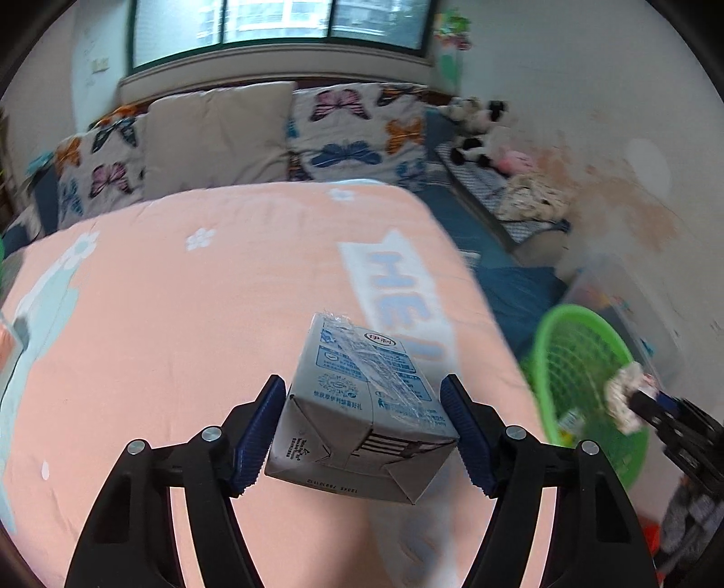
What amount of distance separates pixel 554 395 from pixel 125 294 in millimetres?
683

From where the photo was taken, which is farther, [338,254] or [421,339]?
[338,254]

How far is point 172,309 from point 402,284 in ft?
0.82

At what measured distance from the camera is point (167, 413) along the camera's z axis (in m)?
0.18

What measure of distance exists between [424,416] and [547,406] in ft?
0.66

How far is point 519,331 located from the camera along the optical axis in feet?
2.19

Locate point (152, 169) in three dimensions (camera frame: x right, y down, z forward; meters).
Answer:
(-0.783, -0.519, 0.731)

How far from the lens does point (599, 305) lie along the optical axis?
1.640ft

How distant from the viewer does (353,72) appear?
4.206 feet

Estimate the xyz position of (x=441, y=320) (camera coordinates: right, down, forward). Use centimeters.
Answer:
(8.3, 1.4, 27.8)

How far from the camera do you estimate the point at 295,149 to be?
88.2 centimetres

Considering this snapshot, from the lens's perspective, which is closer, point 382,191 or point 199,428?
point 199,428

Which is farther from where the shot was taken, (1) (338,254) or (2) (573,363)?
(2) (573,363)

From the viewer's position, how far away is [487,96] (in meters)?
0.98

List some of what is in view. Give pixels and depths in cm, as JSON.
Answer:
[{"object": "pink blanket", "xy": [180, 316], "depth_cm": 23.7}, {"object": "basket", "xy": [583, 362], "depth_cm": 34.8}]

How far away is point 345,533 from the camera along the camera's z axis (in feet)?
0.48

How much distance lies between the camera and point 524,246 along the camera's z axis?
0.83 meters

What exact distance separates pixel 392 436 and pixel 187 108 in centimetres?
115.1
